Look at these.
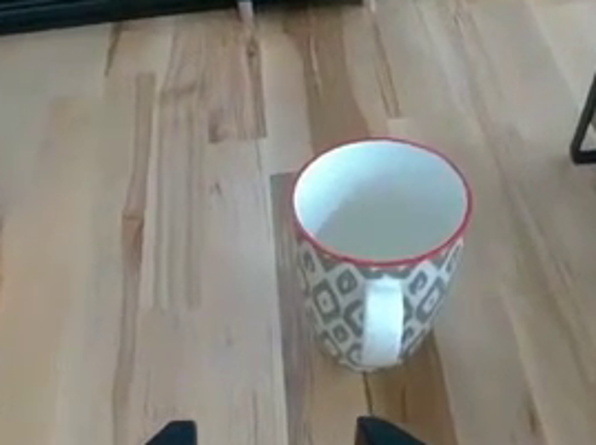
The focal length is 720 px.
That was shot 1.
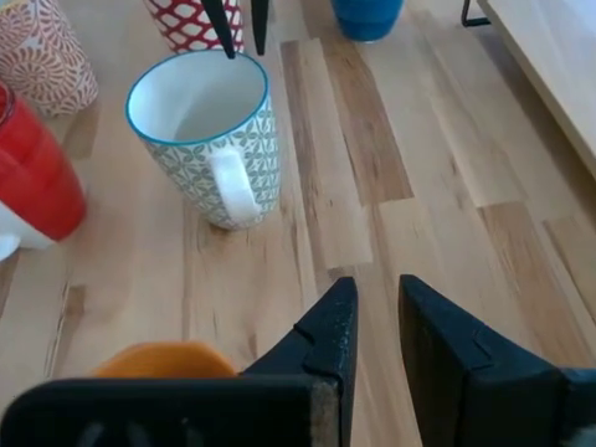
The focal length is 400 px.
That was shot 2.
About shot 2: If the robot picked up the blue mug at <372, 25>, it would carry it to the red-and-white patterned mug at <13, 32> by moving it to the left in the frame.
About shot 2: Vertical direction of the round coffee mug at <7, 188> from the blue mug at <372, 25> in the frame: down
